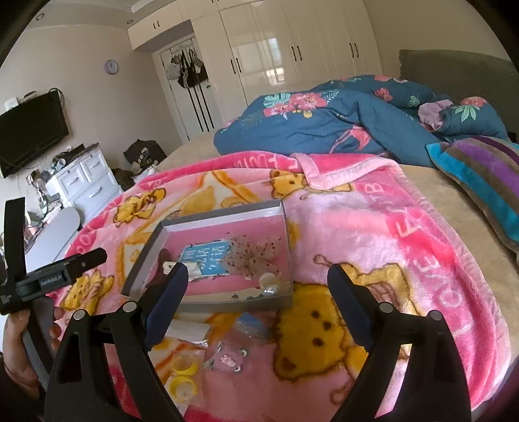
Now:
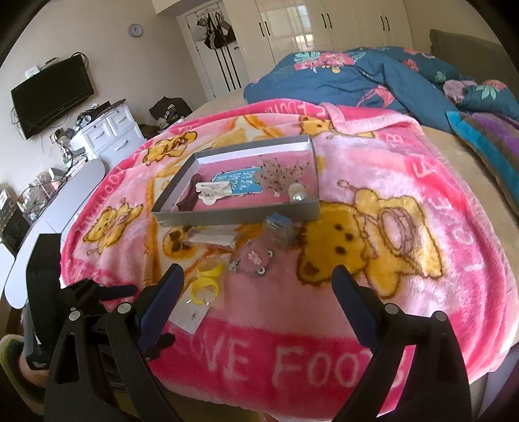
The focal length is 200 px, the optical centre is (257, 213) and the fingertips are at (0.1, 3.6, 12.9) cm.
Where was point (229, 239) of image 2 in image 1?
[200, 335]
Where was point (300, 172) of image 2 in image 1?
[272, 251]
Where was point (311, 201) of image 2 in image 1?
[283, 294]
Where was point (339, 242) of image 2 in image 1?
[316, 332]
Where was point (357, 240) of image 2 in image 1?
[336, 329]
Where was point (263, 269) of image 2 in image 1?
[238, 368]
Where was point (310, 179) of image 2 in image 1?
[283, 260]
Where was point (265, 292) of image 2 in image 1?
[243, 390]
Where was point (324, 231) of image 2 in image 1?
[300, 321]
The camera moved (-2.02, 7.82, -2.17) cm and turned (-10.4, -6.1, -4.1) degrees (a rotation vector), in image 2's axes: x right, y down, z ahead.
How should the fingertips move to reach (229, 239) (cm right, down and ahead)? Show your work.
Same point in image 1: (200, 335)
Lens distortion: too large to triangulate
Depth ≈ 27.7 cm
Right of the camera = (x − centre x) × depth ÷ focal length = (229 − 257) × 27.7 ÷ 200 = -3.9 cm
Down from the camera = (y − centre y) × depth ÷ focal length = (239 − 213) × 27.7 ÷ 200 = 3.6 cm
From the fingertips = (right, down, depth) − fingertips = (-3.9, 3.6, 27.7) − (0.1, 3.6, 12.9) = (-4.0, 0.0, 14.8) cm
Would the fingertips close on that exact spot? no
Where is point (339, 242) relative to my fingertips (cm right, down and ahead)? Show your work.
Same point in image 1: (316, 332)
Lens distortion: too large to triangulate
Depth ≈ 24.9 cm
Right of the camera ≈ 10.8 cm
Down from the camera ≈ 3.8 cm
From the fingertips = (right, down, depth) − fingertips = (10.8, 3.8, 24.9) − (0.1, 3.6, 12.9) = (10.7, 0.2, 12.0) cm
Would the fingertips close on that exact spot? no
